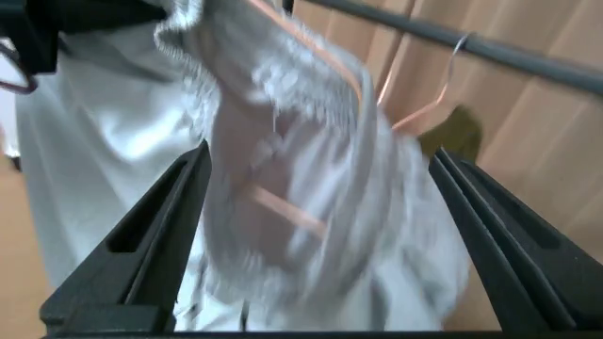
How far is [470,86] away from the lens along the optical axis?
1.744 feet

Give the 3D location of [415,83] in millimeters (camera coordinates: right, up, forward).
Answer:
(222, 168, 599)

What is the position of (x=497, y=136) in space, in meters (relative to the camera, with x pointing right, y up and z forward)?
(0.342, 0.058, 0.534)

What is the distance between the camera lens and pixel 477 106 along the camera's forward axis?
0.540 metres

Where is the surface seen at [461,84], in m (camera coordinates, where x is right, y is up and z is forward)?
(0.282, 0.150, 0.541)

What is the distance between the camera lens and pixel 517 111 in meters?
0.499

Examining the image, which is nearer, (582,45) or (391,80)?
(582,45)

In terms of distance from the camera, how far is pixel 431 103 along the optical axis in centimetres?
59.4

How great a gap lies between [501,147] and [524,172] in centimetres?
5.6

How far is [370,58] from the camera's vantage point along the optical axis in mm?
640

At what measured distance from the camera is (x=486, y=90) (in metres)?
0.517

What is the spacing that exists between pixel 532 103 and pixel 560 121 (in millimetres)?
46

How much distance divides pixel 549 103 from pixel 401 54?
0.832ft

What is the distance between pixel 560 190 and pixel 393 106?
32.1 centimetres

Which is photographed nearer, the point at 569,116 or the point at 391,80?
the point at 569,116

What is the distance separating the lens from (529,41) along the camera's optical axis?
45.2cm

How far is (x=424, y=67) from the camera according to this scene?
0.573 metres

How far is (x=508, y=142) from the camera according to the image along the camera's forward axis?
527 mm

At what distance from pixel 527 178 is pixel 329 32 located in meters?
0.486

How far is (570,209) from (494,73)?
0.840ft
